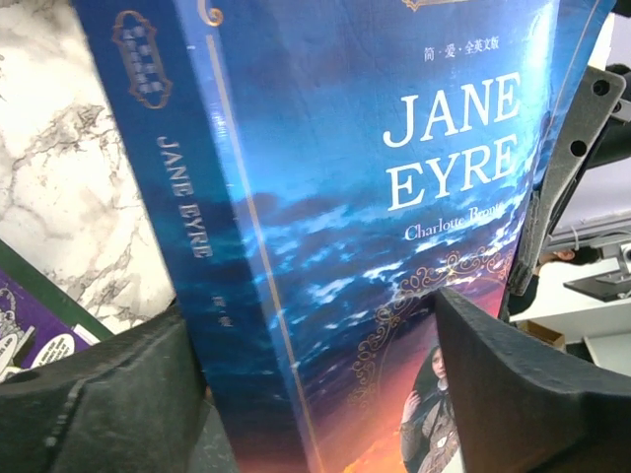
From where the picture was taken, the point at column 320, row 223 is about 4.4 inches away.
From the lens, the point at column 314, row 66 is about 3.8 inches away.
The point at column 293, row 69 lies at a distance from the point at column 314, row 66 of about 0.2 inches.
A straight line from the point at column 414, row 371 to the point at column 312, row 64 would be 4.5 inches long.
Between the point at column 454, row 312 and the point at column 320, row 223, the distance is 1.8 inches.
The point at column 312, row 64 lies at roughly 3.7 inches from the camera.
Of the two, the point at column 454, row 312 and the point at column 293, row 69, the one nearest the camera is the point at column 293, row 69.
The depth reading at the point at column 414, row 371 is 6.1 inches.
